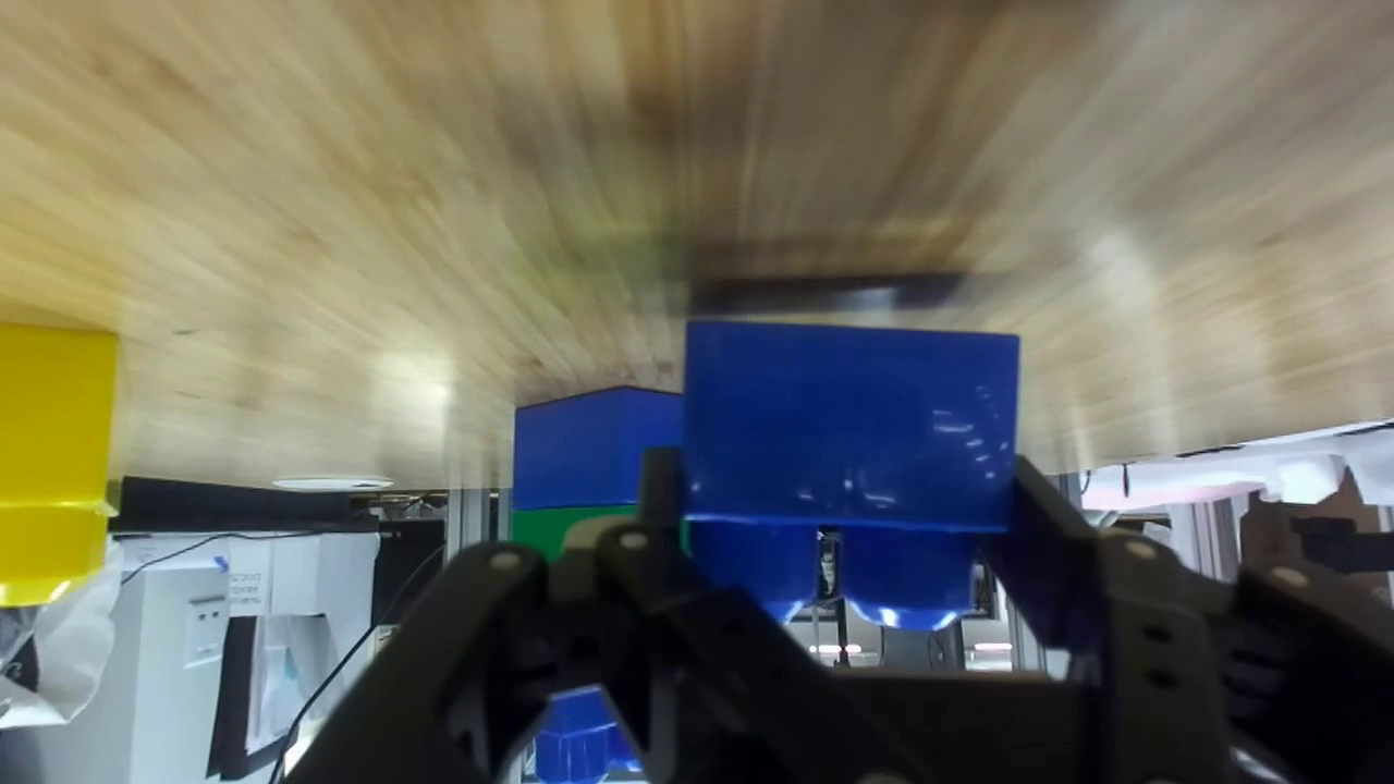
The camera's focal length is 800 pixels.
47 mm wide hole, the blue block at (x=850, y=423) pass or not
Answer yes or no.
Yes.

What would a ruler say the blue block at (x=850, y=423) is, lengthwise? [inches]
2.4 in, roughly.

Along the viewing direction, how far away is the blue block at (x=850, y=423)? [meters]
The blue block at (x=850, y=423) sits about 0.143 m away.

